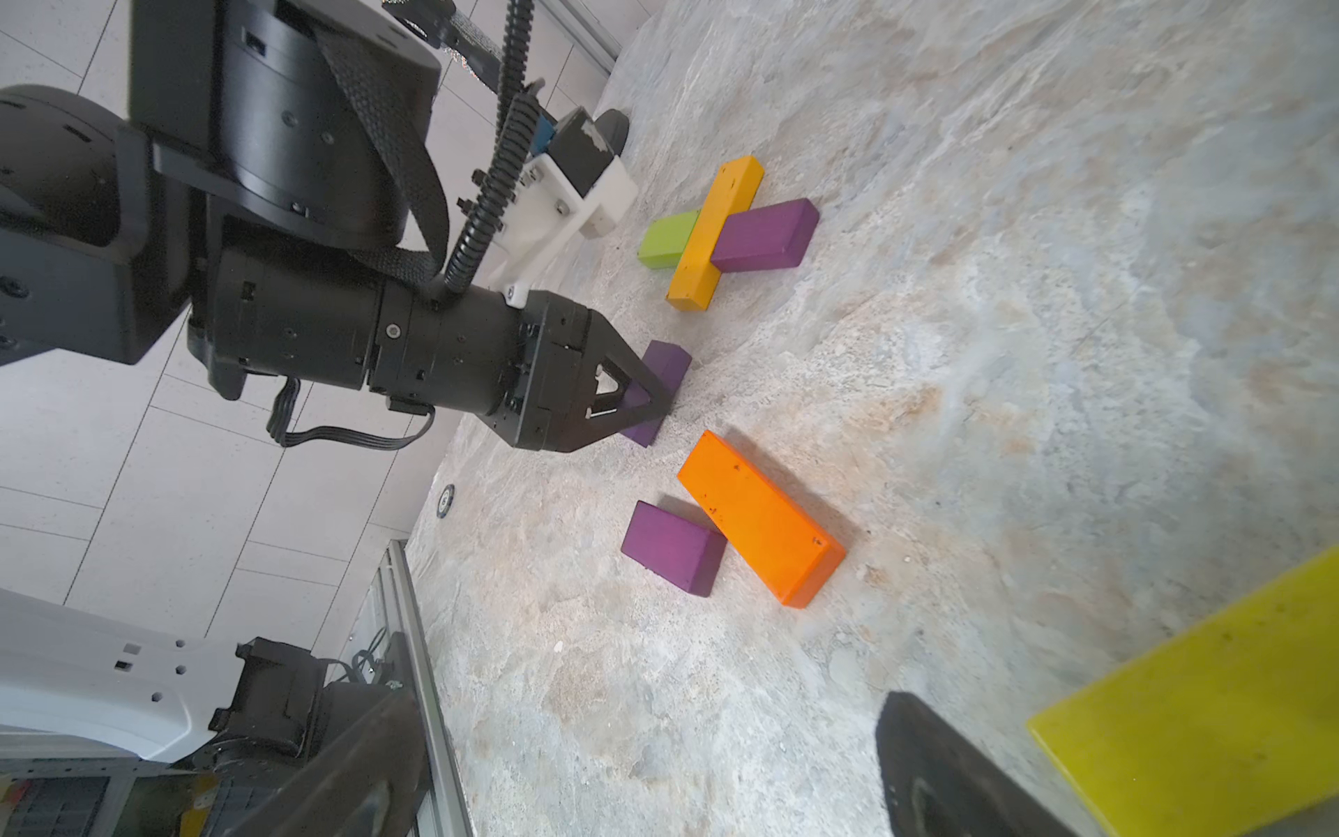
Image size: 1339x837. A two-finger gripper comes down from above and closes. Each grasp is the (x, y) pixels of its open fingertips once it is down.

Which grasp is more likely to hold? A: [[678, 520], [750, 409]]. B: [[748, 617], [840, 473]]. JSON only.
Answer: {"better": "B", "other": "blocked"}

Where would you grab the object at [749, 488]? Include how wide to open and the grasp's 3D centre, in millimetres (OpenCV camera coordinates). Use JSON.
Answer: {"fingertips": [[764, 644], [802, 439]], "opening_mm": 83, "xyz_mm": [58, 38, 201]}

